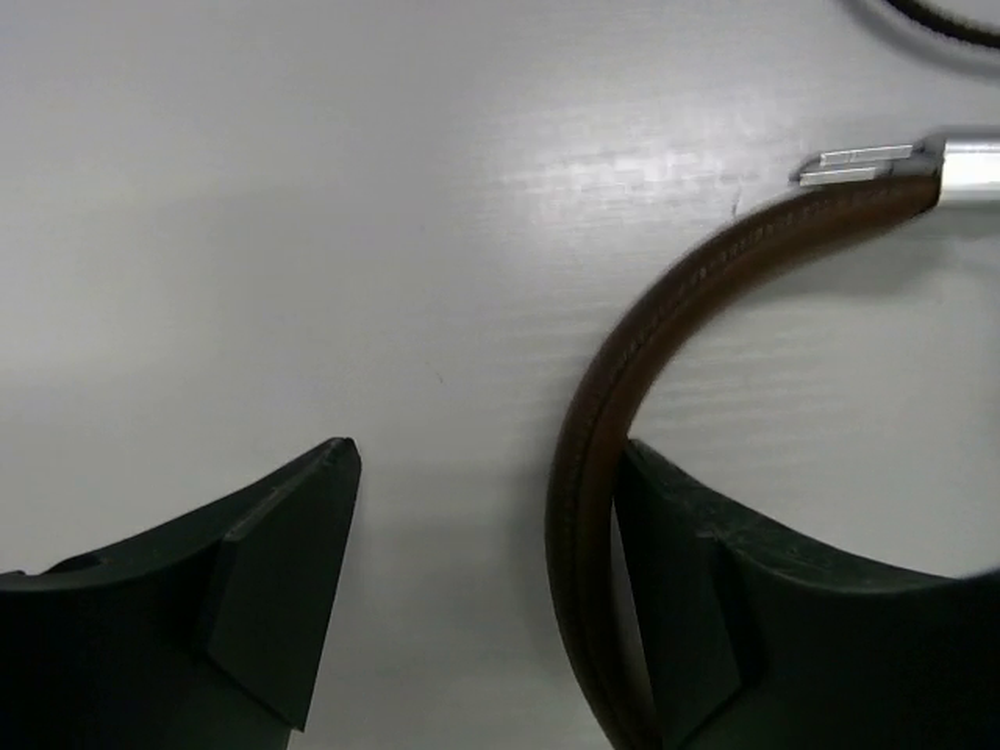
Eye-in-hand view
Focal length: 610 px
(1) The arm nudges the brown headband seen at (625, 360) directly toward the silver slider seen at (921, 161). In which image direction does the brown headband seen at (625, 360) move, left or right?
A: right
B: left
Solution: A
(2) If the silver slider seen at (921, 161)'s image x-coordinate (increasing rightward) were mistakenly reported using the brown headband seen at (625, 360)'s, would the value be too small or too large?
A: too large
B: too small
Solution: B
